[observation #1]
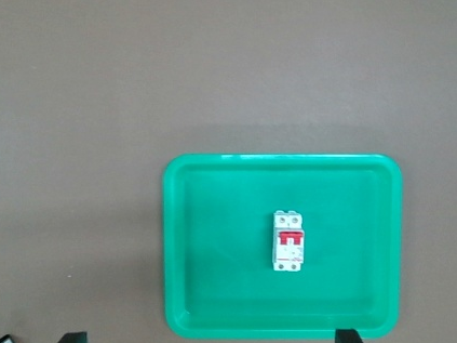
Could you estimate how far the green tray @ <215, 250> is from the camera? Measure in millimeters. approx. 613 millimeters
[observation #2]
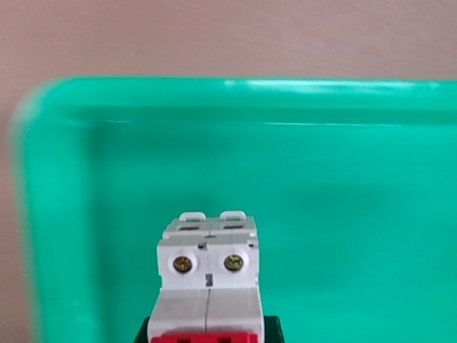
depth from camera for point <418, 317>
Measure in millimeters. approx. 256 millimeters
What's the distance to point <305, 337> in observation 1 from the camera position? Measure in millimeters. approx. 589 millimeters
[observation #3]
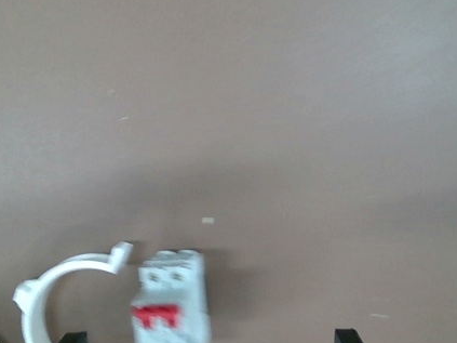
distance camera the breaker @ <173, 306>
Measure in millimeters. approx. 281 millimeters
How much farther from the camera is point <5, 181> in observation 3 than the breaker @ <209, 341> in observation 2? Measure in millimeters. 231 millimeters
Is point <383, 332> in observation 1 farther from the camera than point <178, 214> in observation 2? yes
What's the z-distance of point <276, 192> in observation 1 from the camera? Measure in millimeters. approx. 606 millimeters
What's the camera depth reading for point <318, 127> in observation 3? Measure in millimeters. approx. 322 millimeters
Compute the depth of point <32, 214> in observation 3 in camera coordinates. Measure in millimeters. approx. 358 millimeters
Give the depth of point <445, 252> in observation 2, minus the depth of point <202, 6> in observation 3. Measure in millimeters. -77 millimeters
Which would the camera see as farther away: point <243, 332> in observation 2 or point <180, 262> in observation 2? point <180, 262> in observation 2
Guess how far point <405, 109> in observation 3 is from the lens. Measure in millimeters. approx. 313 millimeters
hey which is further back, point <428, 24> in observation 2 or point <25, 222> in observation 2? point <25, 222> in observation 2
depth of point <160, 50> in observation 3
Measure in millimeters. approx. 330 millimeters
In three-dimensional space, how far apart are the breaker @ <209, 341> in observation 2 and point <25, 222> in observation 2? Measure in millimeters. approx. 177 millimeters
